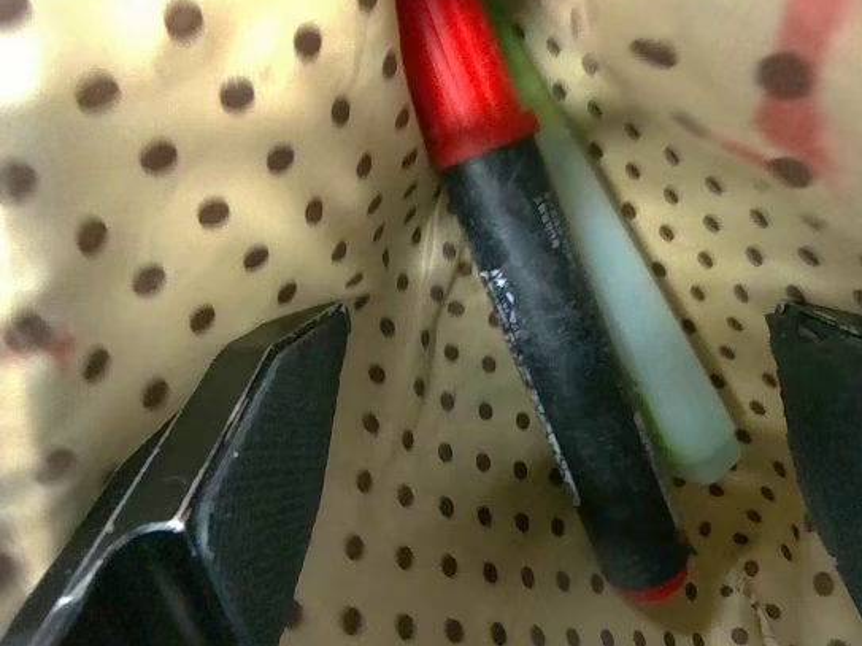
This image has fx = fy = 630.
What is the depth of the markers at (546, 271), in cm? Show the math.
Actual span ≈ 1.8 cm
Opposite edges: (489, 294), (579, 259)
Span in the image = √((579 − 489)² + (294 − 259)²) = 97 px
Depth = focal length × actual span ÷ span in the image = 630 × 1.8 ÷ 97 = 11.7 cm
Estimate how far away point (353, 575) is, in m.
0.100
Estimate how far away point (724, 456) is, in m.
0.124
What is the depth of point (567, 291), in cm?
11.2
